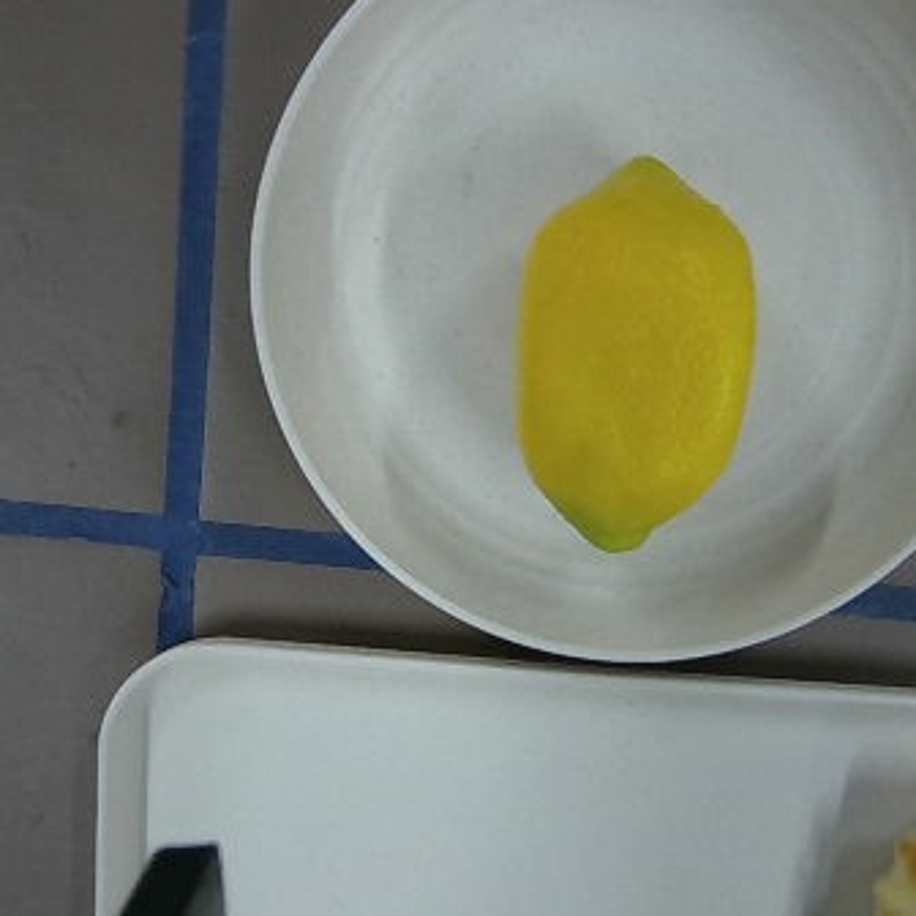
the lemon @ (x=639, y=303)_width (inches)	2
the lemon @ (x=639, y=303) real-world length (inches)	4
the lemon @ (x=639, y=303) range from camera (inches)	11
